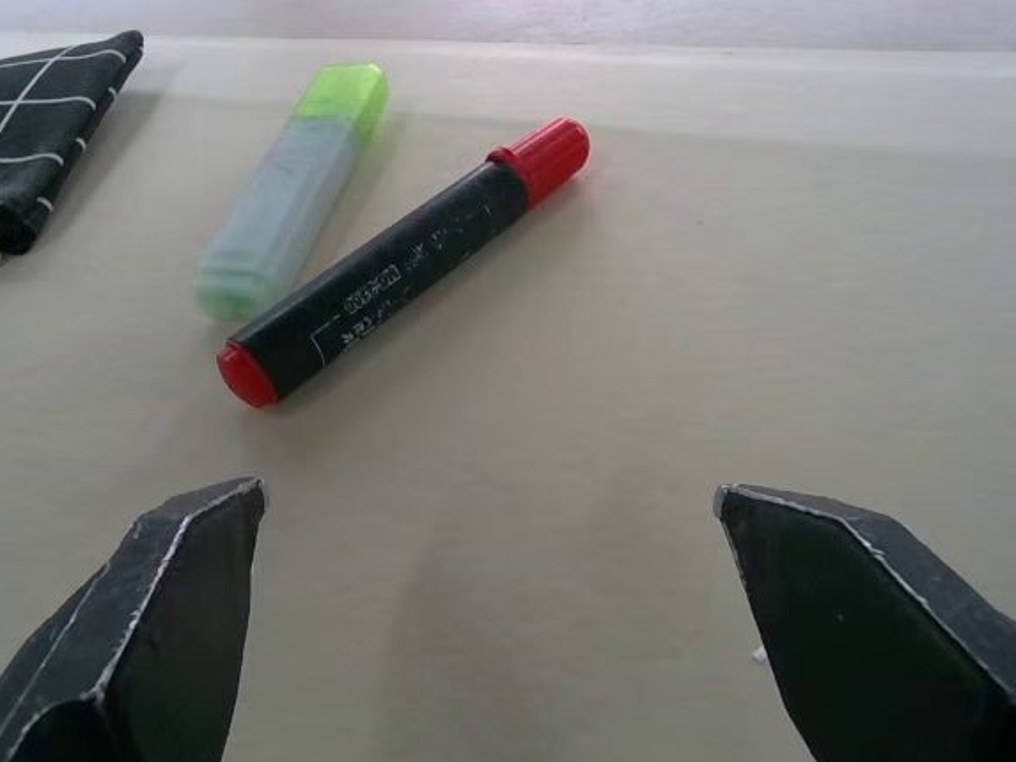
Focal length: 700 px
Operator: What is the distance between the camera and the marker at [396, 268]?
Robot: 17.2 centimeters.
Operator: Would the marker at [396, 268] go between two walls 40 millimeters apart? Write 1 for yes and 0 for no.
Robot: 1
